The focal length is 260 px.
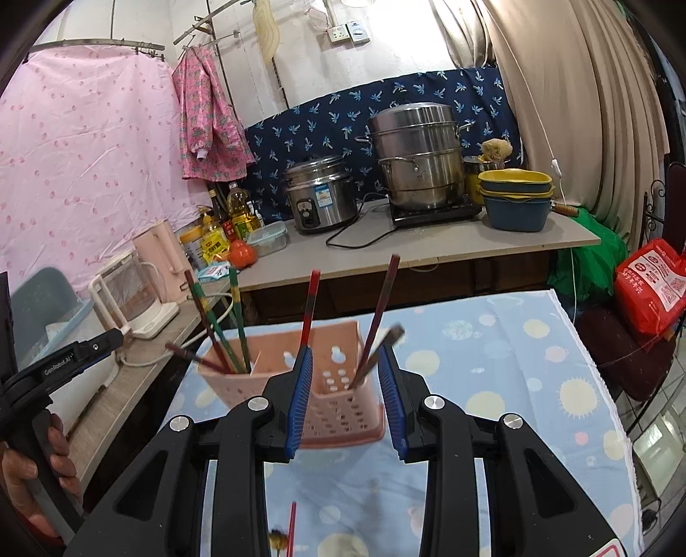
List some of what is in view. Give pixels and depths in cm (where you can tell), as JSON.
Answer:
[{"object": "red chopstick", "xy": [310, 306], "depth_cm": 23.4}, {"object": "loose red stick", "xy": [291, 529]}]

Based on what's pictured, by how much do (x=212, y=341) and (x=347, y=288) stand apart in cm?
51.9

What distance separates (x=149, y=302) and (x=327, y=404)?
60.3cm

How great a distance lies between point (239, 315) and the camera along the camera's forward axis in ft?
0.900

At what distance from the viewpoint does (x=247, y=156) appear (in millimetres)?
1037

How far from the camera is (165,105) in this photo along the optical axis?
78.3 cm

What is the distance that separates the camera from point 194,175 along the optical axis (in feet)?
3.002

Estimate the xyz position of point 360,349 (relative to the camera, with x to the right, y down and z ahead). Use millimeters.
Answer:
(16, 63, 269)

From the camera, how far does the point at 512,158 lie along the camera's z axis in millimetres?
785

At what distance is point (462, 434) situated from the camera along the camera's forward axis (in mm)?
60

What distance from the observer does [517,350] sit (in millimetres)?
326

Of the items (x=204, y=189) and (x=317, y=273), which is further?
(x=204, y=189)

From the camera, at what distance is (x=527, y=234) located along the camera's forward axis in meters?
0.572

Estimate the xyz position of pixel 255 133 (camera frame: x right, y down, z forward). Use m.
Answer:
(-0.411, -0.712, 1.020)

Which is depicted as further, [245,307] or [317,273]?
[245,307]

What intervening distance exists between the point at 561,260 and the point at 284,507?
912 millimetres

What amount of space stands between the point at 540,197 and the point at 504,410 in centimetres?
52.9

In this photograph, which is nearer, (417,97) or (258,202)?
(417,97)
